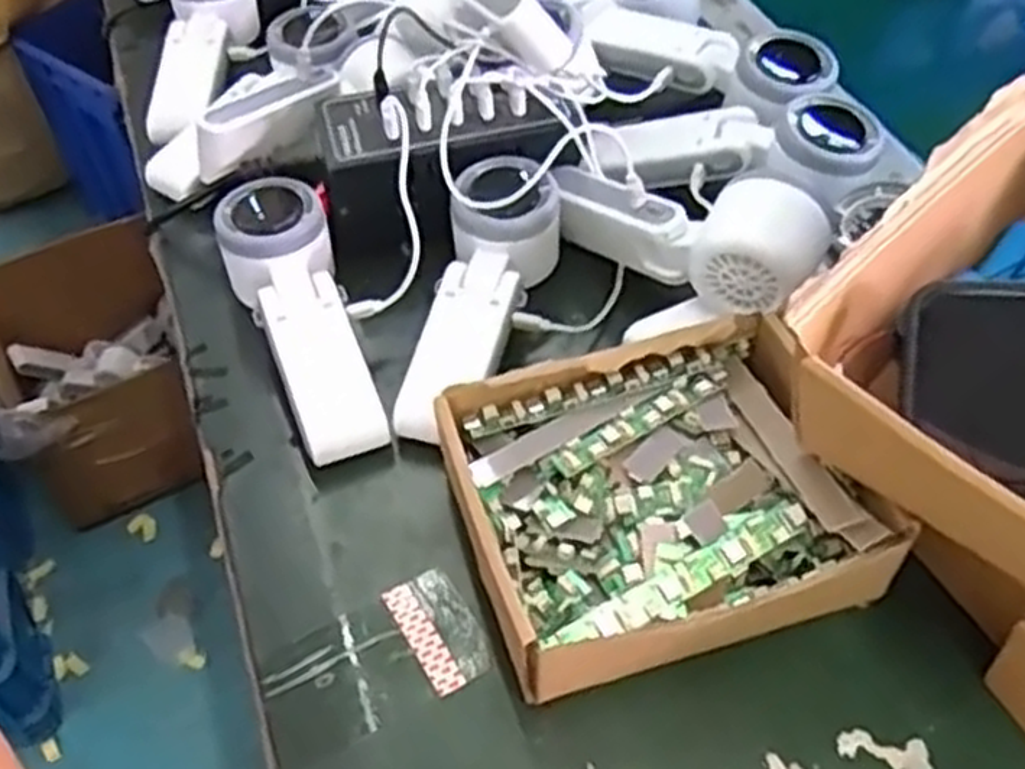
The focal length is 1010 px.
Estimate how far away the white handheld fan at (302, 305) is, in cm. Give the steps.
Opposite edges: (254, 180), (348, 459)
Real span ~ 15.3 cm
Apparent span = sqrt((348 - 254)**2 + (459 - 180)**2) = 294 px
Distance from the camera = focal length * real span / apparent span = 1010 * 15.3 / 294 = 52.6 cm
